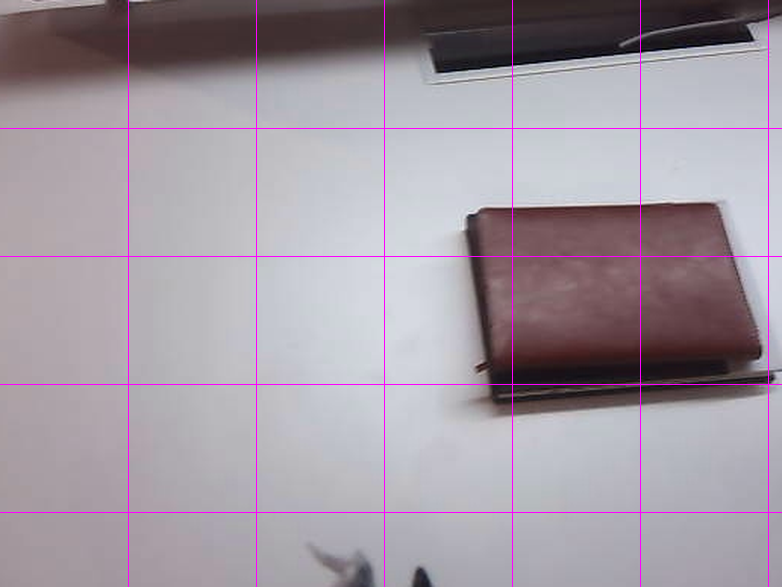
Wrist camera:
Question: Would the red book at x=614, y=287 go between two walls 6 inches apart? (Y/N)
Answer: N.

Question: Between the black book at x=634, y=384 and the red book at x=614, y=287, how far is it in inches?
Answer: 3.2

